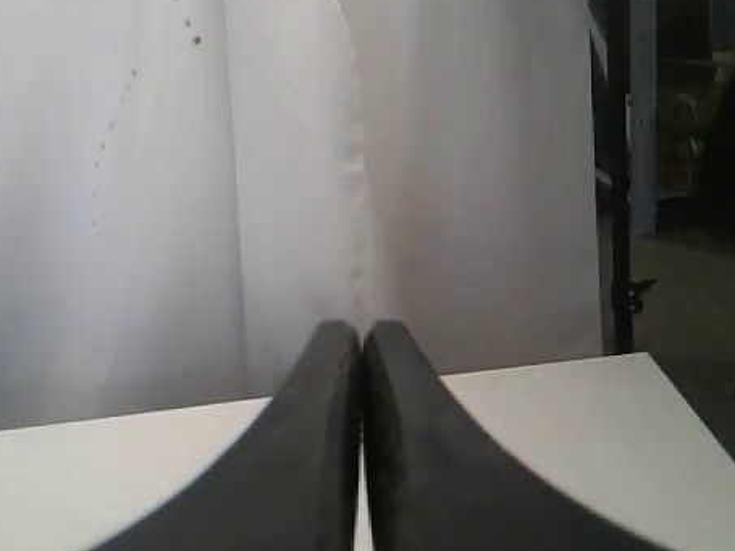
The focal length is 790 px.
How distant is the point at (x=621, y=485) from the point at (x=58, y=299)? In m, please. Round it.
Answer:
0.62 metres
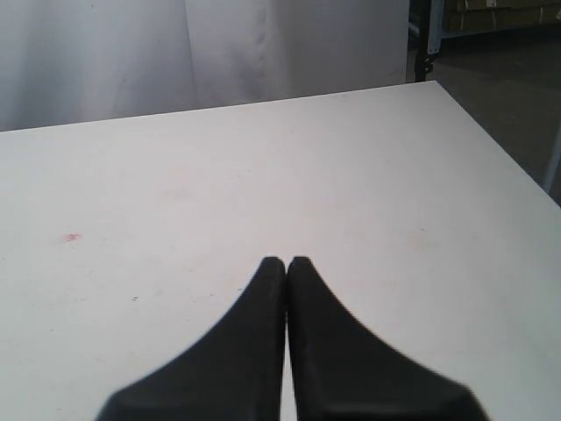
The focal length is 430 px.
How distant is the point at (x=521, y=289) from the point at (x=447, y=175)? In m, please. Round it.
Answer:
0.16 metres
